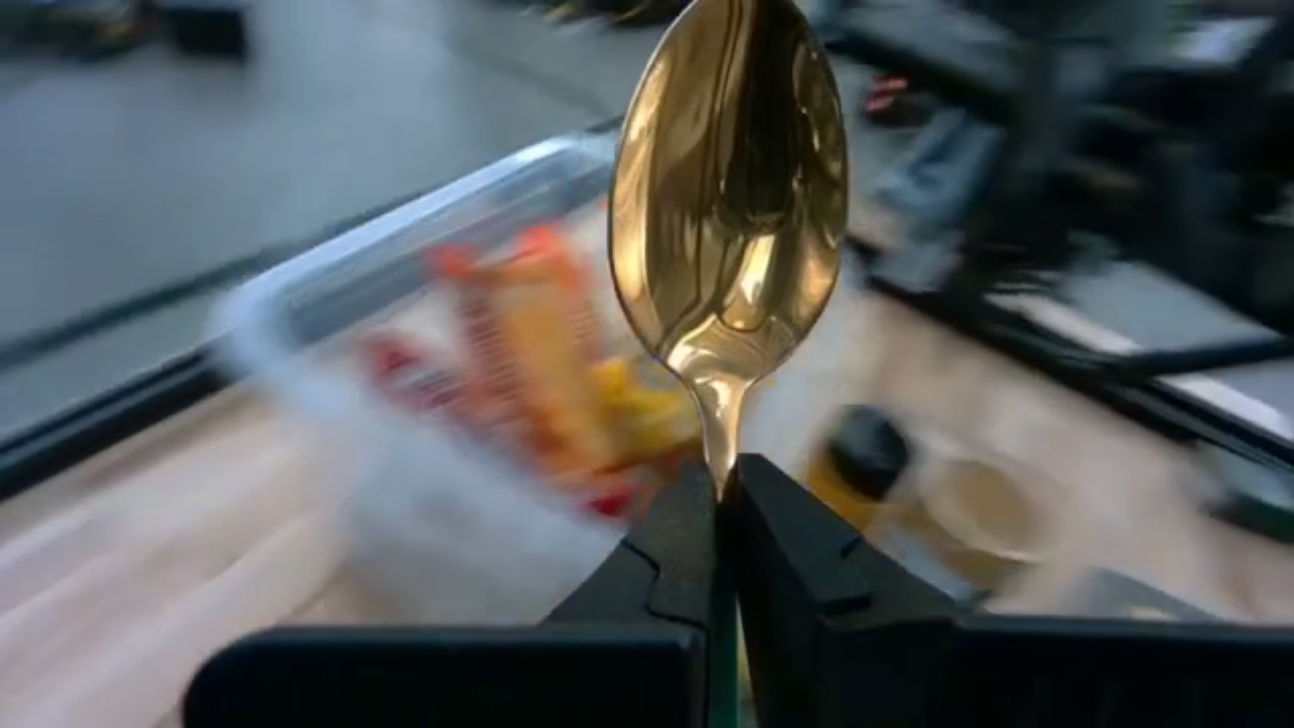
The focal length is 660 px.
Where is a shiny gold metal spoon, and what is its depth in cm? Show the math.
Position in the image: (730, 189)
Opposite edges: (611, 241), (838, 249)
Size in the image = √((838 − 611)² + (249 − 241)²) = 227 px
Actual size ≈ 3.8 cm
Distance = focal length × actual size / size in the image = 660 × 3.8 / 227 = 11.0 cm
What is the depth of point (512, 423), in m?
0.271
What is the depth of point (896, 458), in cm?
29.7
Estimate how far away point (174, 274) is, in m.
1.541
